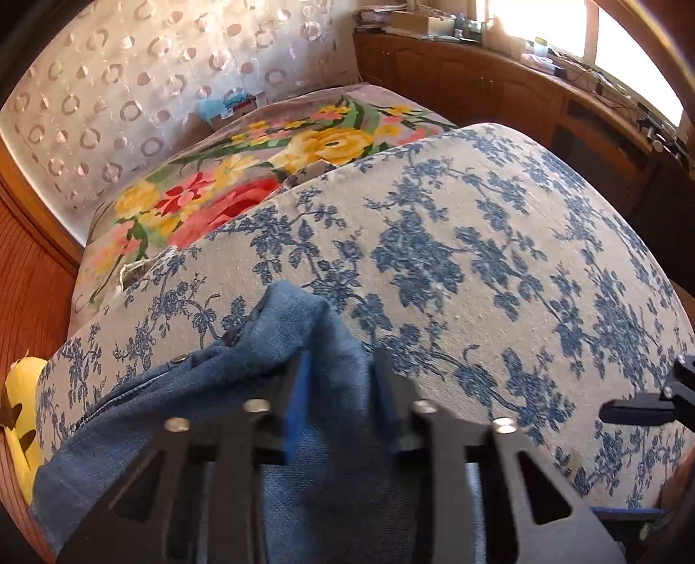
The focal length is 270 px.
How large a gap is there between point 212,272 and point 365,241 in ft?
0.34

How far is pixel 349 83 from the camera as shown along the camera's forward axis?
1447mm

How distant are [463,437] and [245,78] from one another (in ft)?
5.93

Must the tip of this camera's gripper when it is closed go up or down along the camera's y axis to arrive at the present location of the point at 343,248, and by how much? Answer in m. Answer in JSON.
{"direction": "up", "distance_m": 0.061}

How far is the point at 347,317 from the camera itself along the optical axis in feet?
0.46

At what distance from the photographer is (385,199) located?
7.02 inches

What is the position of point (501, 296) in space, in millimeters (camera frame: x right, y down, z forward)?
(91, 2, 133)

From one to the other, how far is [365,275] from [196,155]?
0.98 meters

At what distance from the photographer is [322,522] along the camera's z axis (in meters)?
0.07

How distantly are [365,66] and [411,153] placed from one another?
1781 millimetres

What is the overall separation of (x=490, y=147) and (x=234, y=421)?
28.8 cm

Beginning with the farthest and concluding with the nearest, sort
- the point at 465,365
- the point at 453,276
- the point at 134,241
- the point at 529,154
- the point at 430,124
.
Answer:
1. the point at 430,124
2. the point at 134,241
3. the point at 529,154
4. the point at 453,276
5. the point at 465,365

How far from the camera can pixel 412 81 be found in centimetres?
112.4

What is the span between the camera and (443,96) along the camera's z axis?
3.395 feet

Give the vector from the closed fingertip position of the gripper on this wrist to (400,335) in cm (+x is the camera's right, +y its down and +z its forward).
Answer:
(3.0, -1.3, 0.0)

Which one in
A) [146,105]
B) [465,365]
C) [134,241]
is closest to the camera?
[465,365]

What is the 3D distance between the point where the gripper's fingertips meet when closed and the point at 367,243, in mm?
73

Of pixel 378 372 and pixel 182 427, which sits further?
pixel 378 372

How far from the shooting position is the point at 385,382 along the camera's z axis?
0.09 metres

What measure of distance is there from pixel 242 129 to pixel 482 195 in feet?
3.22

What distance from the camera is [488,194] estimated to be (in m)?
0.17

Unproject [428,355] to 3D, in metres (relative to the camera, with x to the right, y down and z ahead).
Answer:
(0.043, 0.031, 0.123)

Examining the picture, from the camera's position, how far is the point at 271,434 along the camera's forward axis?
0.215 ft

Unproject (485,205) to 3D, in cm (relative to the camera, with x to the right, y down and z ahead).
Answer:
(10.5, -6.3, 16.6)

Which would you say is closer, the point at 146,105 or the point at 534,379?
the point at 534,379

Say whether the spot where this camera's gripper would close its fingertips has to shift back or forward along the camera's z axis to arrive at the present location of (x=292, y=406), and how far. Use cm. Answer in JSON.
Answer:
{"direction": "back", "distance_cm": 5.5}
